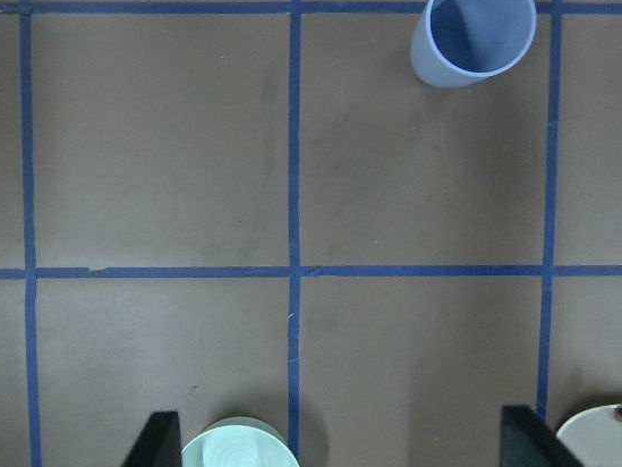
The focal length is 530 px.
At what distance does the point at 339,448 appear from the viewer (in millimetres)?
508

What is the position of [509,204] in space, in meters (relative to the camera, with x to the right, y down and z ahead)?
(0.184, -0.027, 0.493)

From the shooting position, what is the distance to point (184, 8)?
1.525 feet

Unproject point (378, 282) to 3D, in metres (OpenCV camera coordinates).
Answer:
(0.064, 0.046, 0.495)

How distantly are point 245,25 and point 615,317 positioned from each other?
440mm

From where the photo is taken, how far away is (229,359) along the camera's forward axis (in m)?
0.496

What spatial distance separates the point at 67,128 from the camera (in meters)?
0.470

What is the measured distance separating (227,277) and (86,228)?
0.137 metres

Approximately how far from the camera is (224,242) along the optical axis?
0.486 meters

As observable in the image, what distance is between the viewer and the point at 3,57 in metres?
0.462

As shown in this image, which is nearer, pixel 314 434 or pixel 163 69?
pixel 163 69

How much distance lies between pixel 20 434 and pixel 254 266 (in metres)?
0.274

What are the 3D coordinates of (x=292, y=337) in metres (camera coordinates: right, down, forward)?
(-0.017, 0.098, 0.497)

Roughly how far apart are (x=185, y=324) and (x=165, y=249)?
0.073 meters

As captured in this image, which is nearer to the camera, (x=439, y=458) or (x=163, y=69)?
(x=163, y=69)

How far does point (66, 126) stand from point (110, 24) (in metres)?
0.100

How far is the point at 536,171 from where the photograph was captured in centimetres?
49.1

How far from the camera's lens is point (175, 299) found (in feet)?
1.604

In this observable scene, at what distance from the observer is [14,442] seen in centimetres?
49.1

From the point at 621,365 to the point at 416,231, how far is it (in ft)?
0.781
